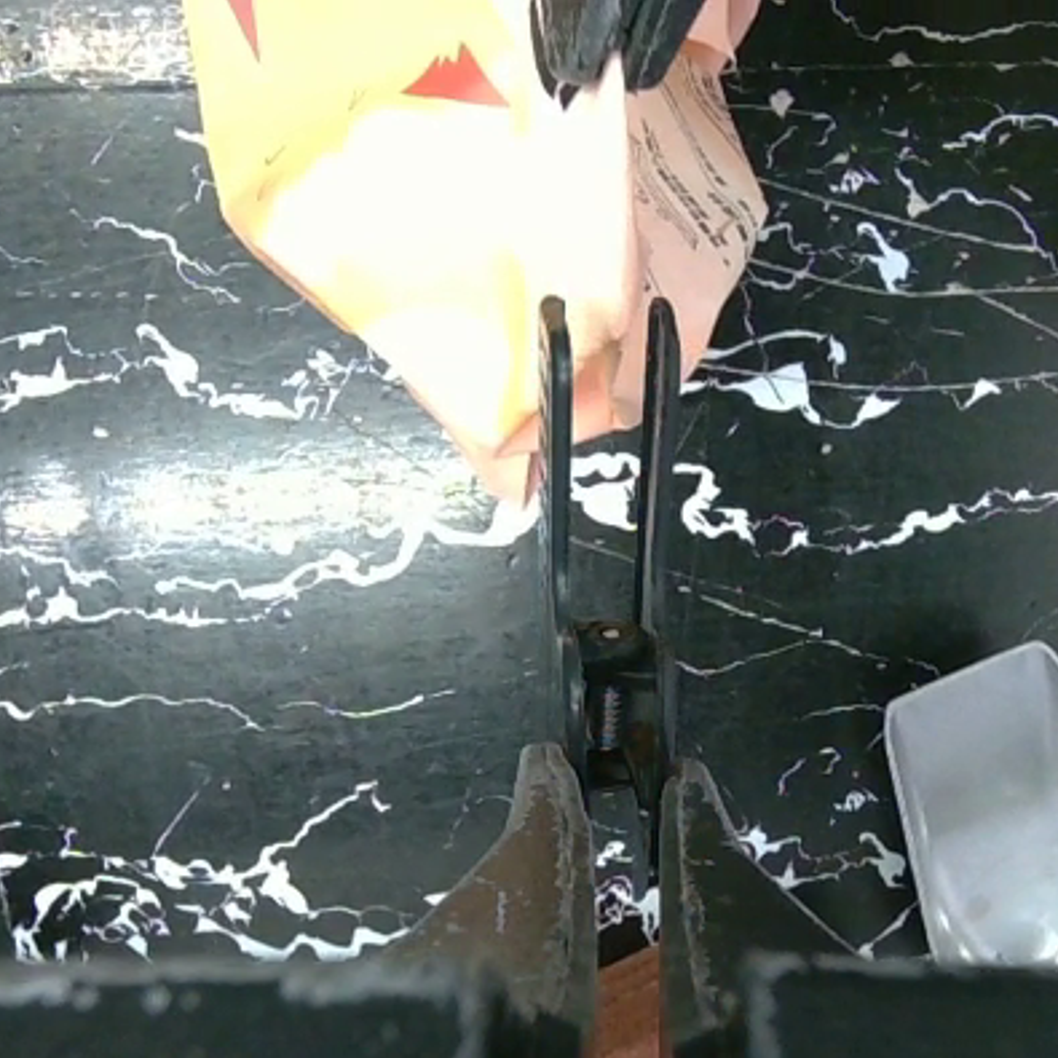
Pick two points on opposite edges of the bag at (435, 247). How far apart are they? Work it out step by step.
Physical span ≈ 10.0 cm
Edges: (250, 247), (751, 247)
Apparent span = 751 - 250 = 501 px
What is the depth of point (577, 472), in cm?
31.6
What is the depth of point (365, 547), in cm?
31.6
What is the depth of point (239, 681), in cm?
32.2
